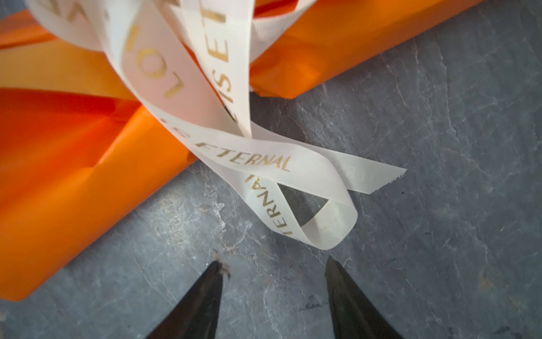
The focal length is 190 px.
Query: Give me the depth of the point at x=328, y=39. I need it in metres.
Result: 0.084 m or so.
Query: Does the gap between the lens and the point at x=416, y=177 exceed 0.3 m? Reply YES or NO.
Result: NO
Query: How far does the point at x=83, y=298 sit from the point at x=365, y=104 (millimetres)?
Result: Estimated: 248 mm.
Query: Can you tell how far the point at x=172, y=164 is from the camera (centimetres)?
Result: About 9.4 cm.
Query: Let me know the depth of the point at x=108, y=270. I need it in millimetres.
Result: It's 137 mm away.
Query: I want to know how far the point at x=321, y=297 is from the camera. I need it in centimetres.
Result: Approximately 15.7 cm.
